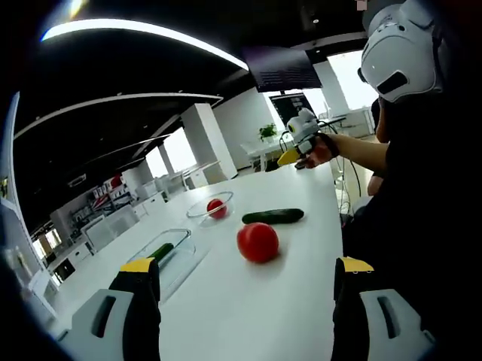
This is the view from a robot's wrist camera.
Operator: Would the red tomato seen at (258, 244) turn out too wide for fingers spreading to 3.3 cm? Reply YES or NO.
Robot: YES
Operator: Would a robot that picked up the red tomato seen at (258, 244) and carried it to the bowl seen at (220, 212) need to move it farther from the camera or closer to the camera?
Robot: farther
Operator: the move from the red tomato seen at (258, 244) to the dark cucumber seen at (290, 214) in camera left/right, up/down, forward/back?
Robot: right by 7.7 cm / up by 2.8 cm / forward by 9.4 cm
